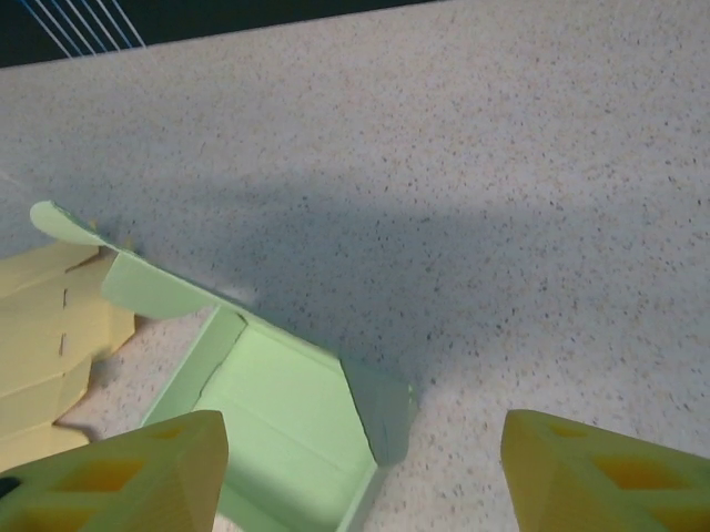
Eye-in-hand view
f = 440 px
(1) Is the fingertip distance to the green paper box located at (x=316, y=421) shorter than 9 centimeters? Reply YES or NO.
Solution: NO
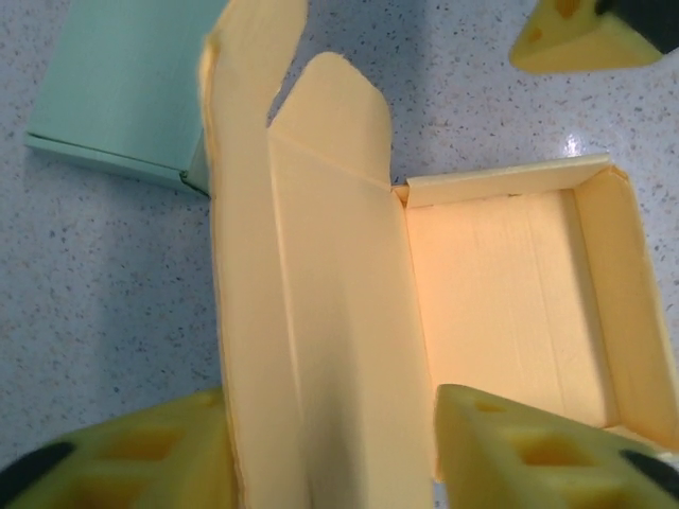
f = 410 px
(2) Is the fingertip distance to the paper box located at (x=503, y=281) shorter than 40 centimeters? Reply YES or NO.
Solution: YES
